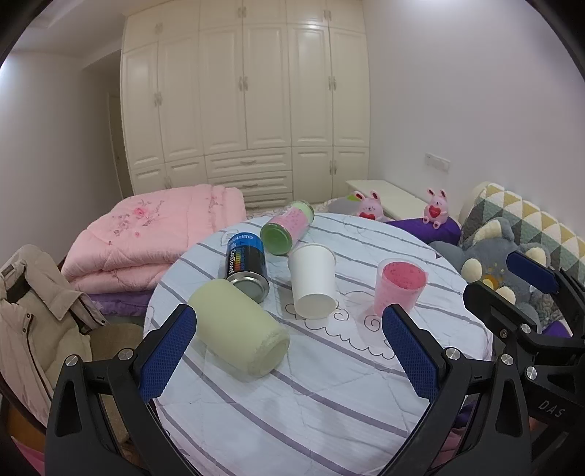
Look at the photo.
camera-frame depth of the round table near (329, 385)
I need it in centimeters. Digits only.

19.6

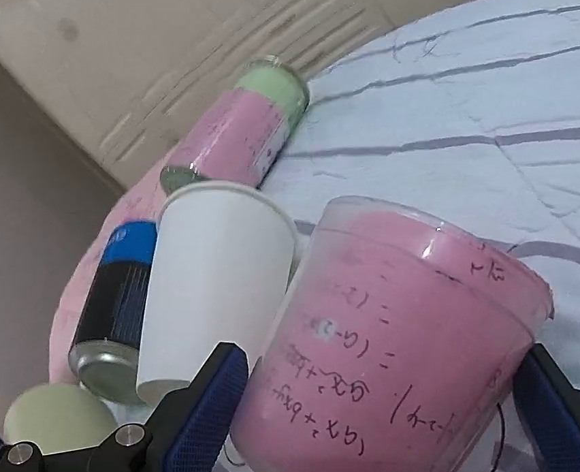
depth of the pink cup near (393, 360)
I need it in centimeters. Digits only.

7.9

